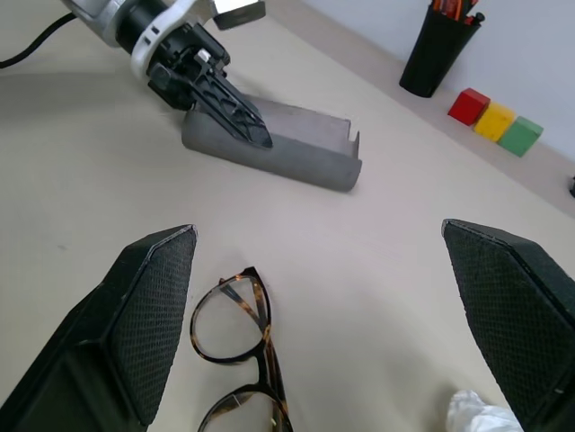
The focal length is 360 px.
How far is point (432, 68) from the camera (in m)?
0.536
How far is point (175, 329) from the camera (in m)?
0.084
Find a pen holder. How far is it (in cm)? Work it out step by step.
Position in the image: (418, 72)
Endpoints: (423, 96), (453, 20)
Size in pixels = √((453 − 423)² + (96 − 20)²) = 82 px
True size ≈ 12.2 cm
Distance from the camera = focal length × true size ÷ size in pixels = 360 × 12.2 ÷ 82 = 53.6 cm
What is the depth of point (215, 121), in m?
0.306
